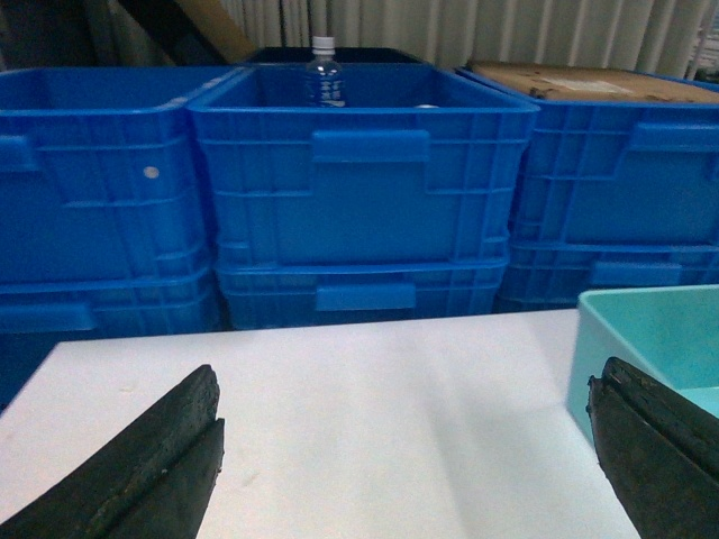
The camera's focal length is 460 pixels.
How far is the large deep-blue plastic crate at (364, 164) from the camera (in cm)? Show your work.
Physical span ≈ 29.4 cm
Opposite edges: (209, 167), (518, 163)
Span in pixels = sqrt((518 - 209)^2 + (167 - 163)^2) = 309 px
Distance from the camera = focal length * physical span / span in pixels = 460 * 29.4 / 309 = 43.8 cm
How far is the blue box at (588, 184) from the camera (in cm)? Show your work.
Physical span ≈ 15.7 cm
Opposite edges: (585, 242), (593, 102)
Span in pixels = sqrt((593 - 585)^2 + (242 - 102)^2) = 140 px
Distance from the camera = focal length * physical span / span in pixels = 460 * 15.7 / 140 = 51.6 cm
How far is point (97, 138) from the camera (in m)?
0.367
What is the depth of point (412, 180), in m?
0.437
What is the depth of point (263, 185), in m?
0.427
